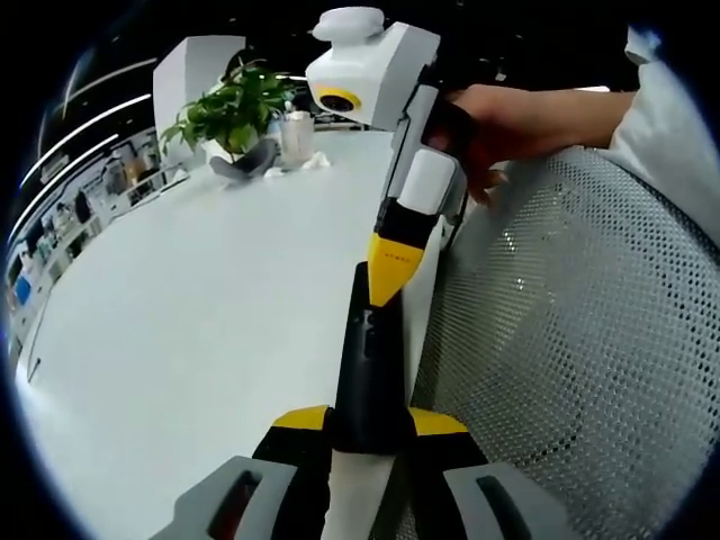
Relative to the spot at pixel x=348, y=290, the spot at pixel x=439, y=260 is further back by 41 millimeters.
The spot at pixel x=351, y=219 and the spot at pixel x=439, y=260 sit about 125 millimeters from each other.
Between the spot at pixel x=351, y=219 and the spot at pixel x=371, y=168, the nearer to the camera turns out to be the spot at pixel x=351, y=219.
